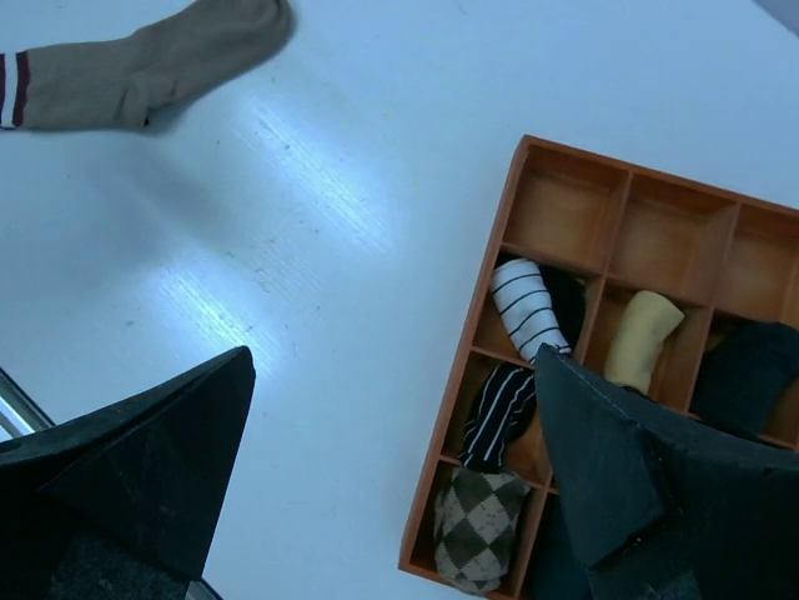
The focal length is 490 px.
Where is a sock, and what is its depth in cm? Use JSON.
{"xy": [651, 318], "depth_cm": 37.0}
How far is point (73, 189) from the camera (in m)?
0.446
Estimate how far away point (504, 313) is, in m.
0.387
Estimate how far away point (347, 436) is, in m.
0.418
